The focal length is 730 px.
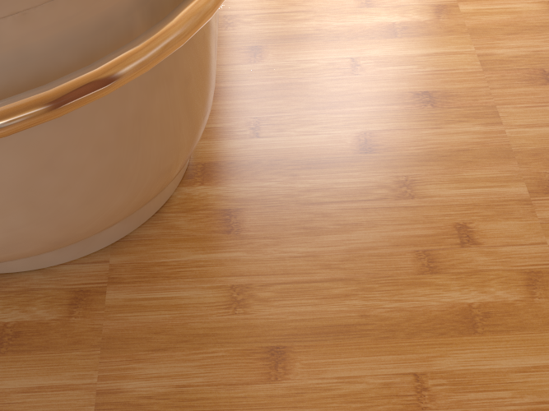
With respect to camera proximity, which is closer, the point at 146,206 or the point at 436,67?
the point at 146,206

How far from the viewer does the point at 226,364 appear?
48.8 inches

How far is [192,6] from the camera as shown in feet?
3.06

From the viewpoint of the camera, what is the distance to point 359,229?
1.43m

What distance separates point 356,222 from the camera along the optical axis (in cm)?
144

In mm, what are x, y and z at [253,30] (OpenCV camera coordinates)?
(-54, -439, 1837)

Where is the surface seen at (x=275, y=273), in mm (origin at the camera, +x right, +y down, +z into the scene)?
(1, 127, 1362)

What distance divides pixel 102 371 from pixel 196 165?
0.50m

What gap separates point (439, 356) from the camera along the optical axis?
1256 mm

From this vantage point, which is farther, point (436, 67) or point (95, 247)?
point (436, 67)

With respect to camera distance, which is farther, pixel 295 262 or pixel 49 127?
pixel 295 262

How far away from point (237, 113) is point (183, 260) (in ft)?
1.38

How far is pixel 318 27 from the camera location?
6.05ft

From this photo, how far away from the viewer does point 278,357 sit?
1.25 meters

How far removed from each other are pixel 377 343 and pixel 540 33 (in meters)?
0.99

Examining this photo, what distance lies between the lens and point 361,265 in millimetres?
1376

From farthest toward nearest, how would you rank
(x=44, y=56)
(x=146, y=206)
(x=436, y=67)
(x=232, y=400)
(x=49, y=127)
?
(x=436, y=67)
(x=146, y=206)
(x=232, y=400)
(x=49, y=127)
(x=44, y=56)

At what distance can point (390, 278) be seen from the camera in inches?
53.5

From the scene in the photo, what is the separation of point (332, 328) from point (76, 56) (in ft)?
2.17

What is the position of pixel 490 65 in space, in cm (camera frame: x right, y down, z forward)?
(51, -33, 175)

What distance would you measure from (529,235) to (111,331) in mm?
808

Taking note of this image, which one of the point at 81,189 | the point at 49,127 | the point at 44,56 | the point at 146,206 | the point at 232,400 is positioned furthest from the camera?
the point at 146,206

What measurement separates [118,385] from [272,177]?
54cm
